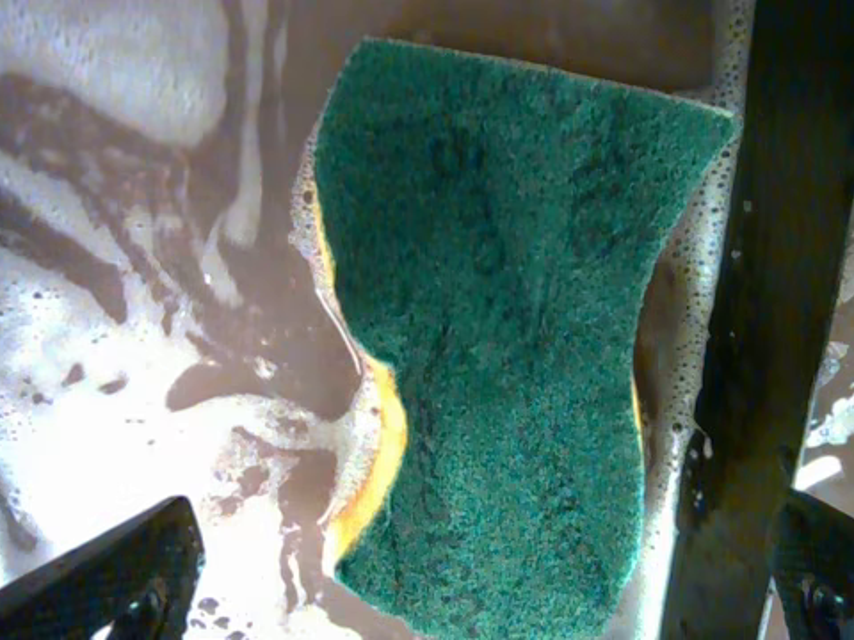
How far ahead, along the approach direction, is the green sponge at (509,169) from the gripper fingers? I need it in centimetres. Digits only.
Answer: 2.5
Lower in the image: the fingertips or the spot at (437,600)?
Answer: the spot at (437,600)
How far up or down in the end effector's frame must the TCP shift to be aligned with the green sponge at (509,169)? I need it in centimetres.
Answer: 5.3 up
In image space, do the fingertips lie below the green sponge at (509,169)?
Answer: yes
